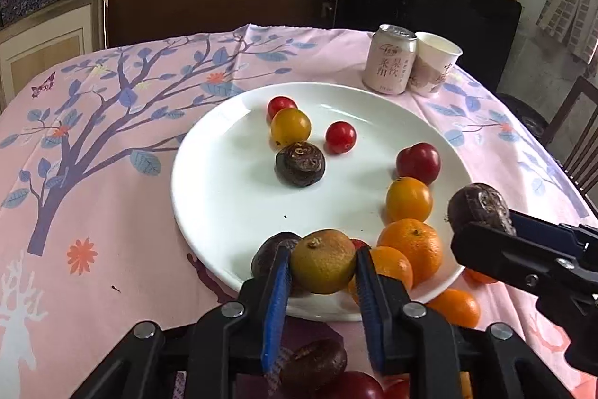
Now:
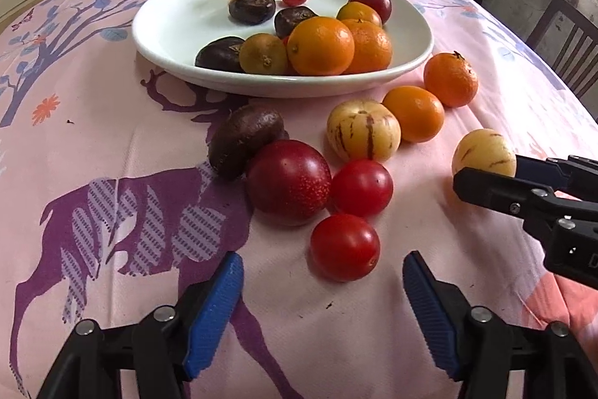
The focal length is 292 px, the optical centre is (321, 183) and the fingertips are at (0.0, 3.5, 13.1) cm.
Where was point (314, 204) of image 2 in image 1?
out of view
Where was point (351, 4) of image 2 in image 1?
[403, 182]
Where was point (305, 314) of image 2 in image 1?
out of view
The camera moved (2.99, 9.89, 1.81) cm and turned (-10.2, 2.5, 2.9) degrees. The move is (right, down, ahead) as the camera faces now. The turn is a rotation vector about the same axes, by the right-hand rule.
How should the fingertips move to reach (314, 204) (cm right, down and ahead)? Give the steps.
Same point in image 1: out of view, so can't triangulate
Depth: about 12.4 cm
Right of the camera = (x - centre x) * depth / focal length = (314 - 321) * 12.4 / 292 = -0.3 cm
Down from the camera = (y - centre y) * depth / focal length = (204 - 183) * 12.4 / 292 = 0.9 cm
From the fingertips = (right, down, depth) - fingertips = (-0.3, 0.9, 12.4) - (0.0, 3.5, 13.1) = (-0.3, -2.6, -0.7) cm
If I closed now, would that point be between the fingertips? no
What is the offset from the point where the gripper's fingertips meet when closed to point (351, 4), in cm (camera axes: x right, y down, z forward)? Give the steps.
Same point in image 1: (403, 182)
Lens distortion: too large to triangulate
Depth: about 19.9 cm
Right of the camera: about 2.3 cm
Down from the camera: about -14.2 cm
From the fingertips = (right, down, depth) - fingertips = (2.3, -14.2, 19.9) - (0.0, 3.5, 13.1) = (2.3, -17.7, 6.8) cm
If I closed now, would that point be between the fingertips? no
